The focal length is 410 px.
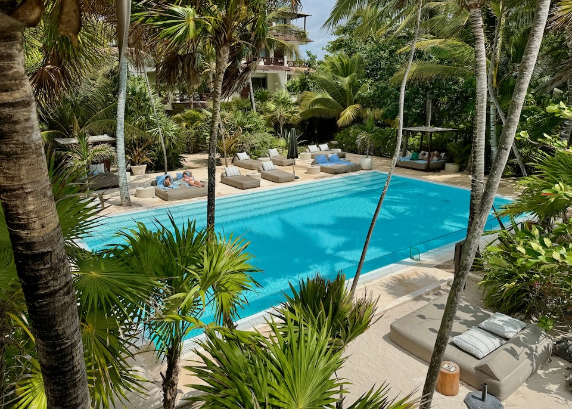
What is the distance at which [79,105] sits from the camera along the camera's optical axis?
683 inches

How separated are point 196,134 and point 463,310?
1942 centimetres

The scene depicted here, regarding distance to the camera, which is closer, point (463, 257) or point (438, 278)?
point (463, 257)

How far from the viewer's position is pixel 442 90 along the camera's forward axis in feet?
63.5

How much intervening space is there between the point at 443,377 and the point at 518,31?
15.4 meters

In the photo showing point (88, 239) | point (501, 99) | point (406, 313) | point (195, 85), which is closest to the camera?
point (406, 313)

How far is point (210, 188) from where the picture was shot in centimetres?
740

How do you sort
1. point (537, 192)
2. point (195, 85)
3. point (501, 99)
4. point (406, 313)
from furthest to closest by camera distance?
1. point (501, 99)
2. point (195, 85)
3. point (406, 313)
4. point (537, 192)

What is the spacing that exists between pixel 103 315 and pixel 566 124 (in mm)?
12905

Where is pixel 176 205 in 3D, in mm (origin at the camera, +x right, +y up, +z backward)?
(-3832, -31, -14297)

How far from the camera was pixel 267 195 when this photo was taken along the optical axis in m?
16.2

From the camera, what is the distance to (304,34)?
24234mm

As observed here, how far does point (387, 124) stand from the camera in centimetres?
2394

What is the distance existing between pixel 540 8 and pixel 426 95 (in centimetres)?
1787

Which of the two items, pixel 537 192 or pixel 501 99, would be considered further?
pixel 501 99

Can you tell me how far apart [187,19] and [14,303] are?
5.05 metres

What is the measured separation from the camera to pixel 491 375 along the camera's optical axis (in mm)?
5191

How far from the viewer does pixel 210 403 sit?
3.02m

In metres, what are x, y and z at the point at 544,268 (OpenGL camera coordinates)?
(3.13, -0.78, -4.98)

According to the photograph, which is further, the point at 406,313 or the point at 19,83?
the point at 406,313

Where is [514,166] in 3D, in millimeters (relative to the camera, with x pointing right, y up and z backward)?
(9853, 1632, -17688)

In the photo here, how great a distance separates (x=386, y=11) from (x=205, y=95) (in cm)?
1987

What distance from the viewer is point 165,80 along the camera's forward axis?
859 centimetres
